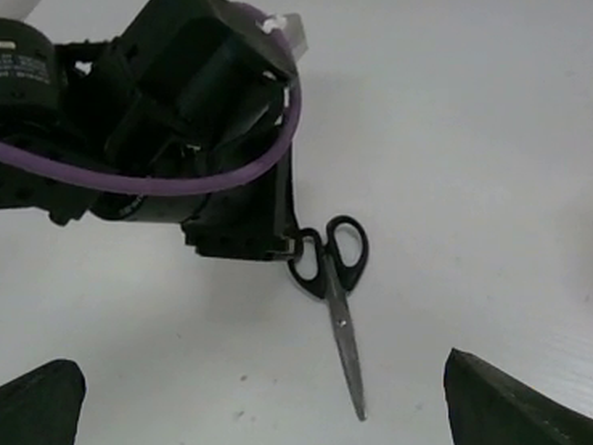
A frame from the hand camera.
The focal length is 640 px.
Estimate depth: pixel x=429, y=244.
[A] 133 millimeters
[B] 250 millimeters
[C] 880 millimeters
[D] 469 millimeters
D
What's the straight distance from the scissors located at x=344, y=318 over to pixel x=534, y=60?
[A] 267 millimeters
[B] 162 millimeters
[C] 440 millimeters
[D] 98 millimeters
A
From pixel x=429, y=244, how far is pixel x=222, y=378?
[A] 182 millimeters
[B] 104 millimeters
A
Estimate the distance from the camera to the scissors located at x=344, y=318.
[A] 455 millimeters
[B] 678 millimeters
[C] 1507 millimeters
[D] 1011 millimeters
A
If you stretched a string from pixel x=257, y=346 straight to pixel x=553, y=166, how long would it be?
[A] 489 millimeters
[B] 255 millimeters
[C] 133 millimeters
B
